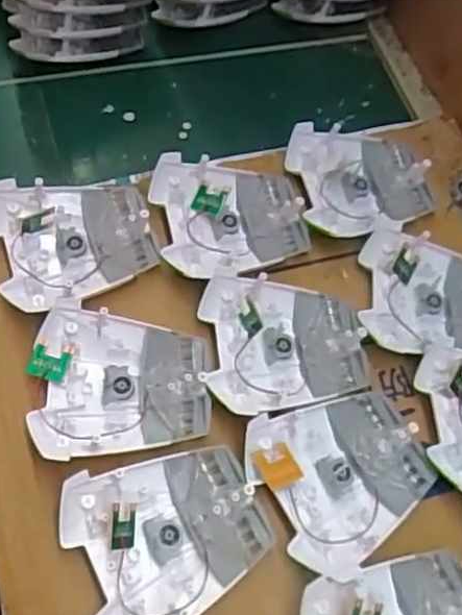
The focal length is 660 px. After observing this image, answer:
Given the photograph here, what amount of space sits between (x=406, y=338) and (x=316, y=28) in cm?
31.1

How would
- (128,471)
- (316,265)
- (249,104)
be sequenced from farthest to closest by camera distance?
(249,104) → (316,265) → (128,471)

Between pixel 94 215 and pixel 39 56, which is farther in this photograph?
pixel 39 56

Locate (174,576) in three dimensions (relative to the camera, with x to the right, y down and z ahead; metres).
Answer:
(-0.033, 0.155, 0.384)

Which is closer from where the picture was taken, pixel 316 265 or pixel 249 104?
pixel 316 265

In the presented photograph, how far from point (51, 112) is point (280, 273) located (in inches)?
8.93

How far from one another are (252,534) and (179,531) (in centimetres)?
4.3

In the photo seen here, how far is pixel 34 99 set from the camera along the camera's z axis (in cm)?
52.7

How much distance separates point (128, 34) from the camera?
537mm

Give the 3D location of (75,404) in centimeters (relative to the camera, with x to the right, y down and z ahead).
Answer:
(-9.8, 6.1, 41.5)

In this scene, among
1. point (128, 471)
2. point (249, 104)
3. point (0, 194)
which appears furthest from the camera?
point (249, 104)

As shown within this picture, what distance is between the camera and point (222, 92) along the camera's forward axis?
1.863ft

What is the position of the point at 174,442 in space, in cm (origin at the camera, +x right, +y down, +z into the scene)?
(-3.5, 8.3, 40.7)

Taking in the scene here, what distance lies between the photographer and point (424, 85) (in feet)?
1.987

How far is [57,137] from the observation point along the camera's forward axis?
519 mm

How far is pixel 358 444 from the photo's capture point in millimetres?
430

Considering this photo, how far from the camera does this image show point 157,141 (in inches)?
20.86

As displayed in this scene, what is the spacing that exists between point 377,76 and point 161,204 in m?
0.262

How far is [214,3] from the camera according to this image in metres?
0.561

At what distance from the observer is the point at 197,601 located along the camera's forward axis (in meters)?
0.368

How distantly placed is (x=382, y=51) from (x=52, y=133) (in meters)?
0.316

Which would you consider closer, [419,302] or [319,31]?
[419,302]

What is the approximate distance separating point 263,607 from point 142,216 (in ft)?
0.847
